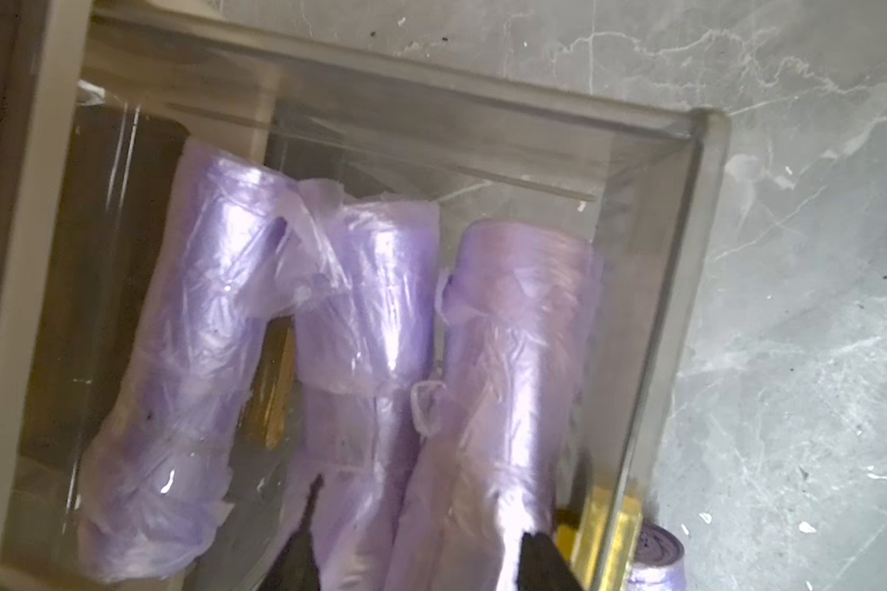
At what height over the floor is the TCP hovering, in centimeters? 14.7 centimeters.
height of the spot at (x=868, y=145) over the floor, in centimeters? 0.0 centimeters.
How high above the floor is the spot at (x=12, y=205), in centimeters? 16.2 centimeters.
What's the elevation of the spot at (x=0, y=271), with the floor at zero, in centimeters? 16.2 centimeters.
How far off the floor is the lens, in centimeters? 24.0 centimeters.
